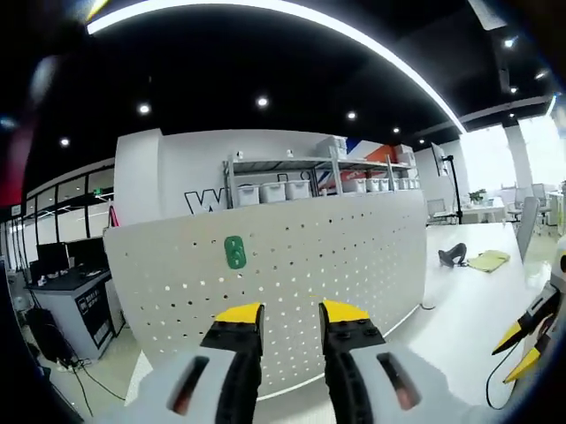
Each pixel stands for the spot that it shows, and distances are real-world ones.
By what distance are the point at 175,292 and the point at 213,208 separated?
2457mm

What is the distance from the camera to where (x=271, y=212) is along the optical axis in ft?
0.85

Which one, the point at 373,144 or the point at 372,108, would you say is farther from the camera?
the point at 373,144

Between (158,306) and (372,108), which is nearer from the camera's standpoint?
(158,306)

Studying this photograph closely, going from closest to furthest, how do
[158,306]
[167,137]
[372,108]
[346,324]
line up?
[346,324] → [158,306] → [167,137] → [372,108]

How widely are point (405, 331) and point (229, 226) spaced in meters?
0.50

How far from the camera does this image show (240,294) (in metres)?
0.24

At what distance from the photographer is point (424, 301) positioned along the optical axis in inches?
17.78

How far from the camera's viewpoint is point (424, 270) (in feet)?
1.48

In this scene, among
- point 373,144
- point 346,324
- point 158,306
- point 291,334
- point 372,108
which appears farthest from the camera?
point 373,144

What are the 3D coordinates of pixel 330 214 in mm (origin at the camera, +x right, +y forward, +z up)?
(69, 300, 3)

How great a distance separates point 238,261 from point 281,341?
157 millimetres

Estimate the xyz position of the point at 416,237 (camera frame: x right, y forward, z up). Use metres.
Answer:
(0.356, 0.424, -0.058)

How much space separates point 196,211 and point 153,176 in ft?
2.62

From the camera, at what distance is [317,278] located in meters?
0.29

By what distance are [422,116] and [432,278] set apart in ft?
14.69

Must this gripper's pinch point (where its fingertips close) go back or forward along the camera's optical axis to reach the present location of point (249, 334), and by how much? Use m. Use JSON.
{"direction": "back", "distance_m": 0.051}

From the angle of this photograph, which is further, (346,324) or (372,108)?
(372,108)

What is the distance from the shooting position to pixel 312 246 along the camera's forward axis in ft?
0.93

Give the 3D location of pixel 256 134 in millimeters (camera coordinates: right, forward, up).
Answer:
(-506, 2832, 1334)

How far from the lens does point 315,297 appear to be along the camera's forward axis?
284mm

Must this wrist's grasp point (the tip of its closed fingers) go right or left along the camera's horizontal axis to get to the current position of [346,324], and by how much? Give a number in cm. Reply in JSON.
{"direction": "right", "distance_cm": 2.8}

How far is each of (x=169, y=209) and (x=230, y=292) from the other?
2530mm

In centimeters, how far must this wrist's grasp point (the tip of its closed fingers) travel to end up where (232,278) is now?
13.5

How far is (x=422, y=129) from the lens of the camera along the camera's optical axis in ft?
12.24

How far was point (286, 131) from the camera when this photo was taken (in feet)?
10.04

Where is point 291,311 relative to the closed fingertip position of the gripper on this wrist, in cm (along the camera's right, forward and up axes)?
(0.8, 14.2, -9.8)
